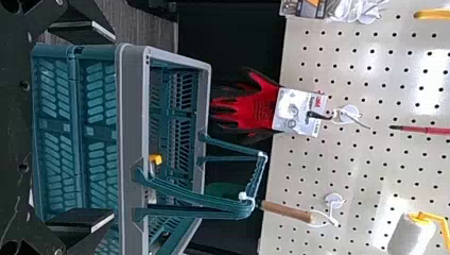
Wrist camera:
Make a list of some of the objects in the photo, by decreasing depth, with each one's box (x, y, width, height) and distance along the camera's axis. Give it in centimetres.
white plastic hook: [308, 193, 38, 35]; 46.4 cm
yellow handle tool: [149, 154, 13, 11]; 43.2 cm
white plastic hook: [331, 104, 40, 26]; 42.5 cm
red and black glove: [210, 68, 71, 76]; 41.9 cm
wooden handle tool: [259, 201, 54, 22]; 39.8 cm
white paint roller: [387, 212, 63, 43]; 34.7 cm
red screwdriver: [390, 125, 60, 10]; 32.7 cm
teal plastic shopping basket: [32, 45, 235, 210]; 24.2 cm

